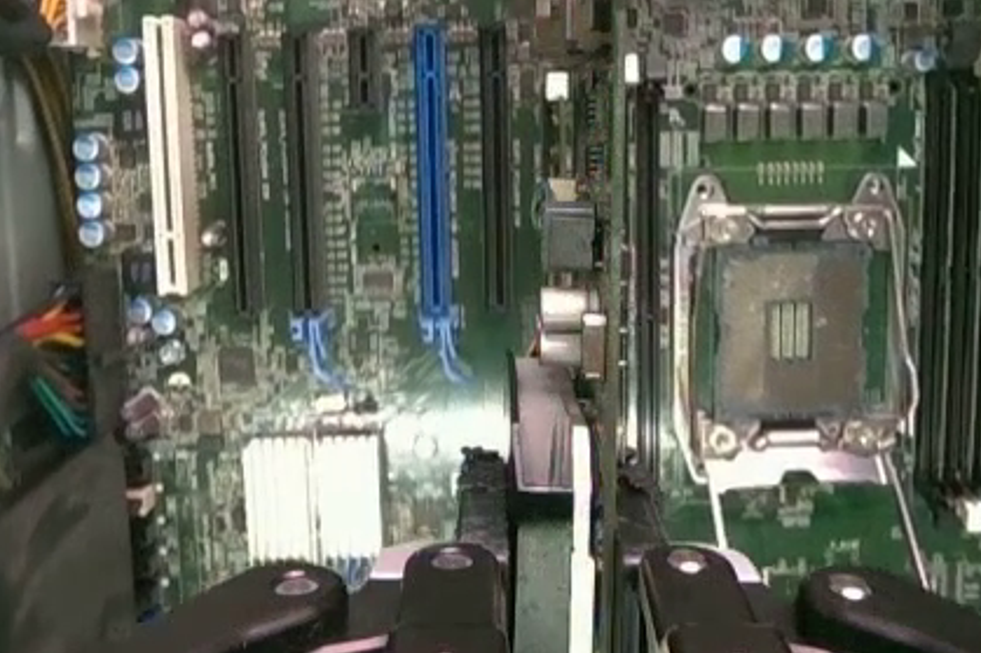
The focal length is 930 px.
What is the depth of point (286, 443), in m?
0.30
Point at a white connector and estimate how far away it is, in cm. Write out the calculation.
Pixel: (165, 33)
Edges: (164, 16), (179, 296)
Apparent size = √((179 - 164)² + (296 - 16)²) = 280 px
Real size ≈ 8.6 cm
Depth = focal length · real size / apparent size = 930 · 8.6 / 280 = 28.6 cm
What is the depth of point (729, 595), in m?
0.10
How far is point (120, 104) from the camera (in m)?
0.29
